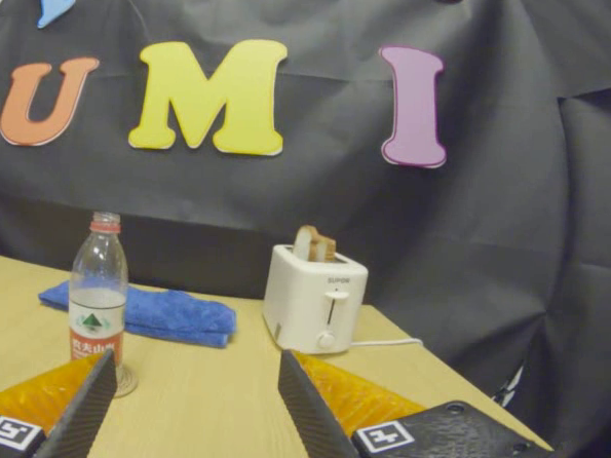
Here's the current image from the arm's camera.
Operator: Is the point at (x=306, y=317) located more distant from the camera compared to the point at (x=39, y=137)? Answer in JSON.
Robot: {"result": false}
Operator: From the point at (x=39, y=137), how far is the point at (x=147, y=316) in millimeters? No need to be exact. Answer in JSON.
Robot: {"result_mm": 653}
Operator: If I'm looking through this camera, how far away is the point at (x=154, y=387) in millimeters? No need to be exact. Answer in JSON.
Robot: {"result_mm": 327}
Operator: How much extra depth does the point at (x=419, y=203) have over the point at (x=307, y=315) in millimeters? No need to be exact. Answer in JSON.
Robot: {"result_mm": 192}
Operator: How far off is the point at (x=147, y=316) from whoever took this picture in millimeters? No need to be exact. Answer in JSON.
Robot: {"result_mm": 478}
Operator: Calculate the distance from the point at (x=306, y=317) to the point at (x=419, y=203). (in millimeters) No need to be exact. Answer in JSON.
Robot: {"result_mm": 368}
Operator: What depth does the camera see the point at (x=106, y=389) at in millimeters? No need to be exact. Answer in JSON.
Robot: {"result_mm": 107}
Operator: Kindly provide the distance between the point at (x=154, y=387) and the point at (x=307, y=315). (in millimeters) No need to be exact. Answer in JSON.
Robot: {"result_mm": 245}
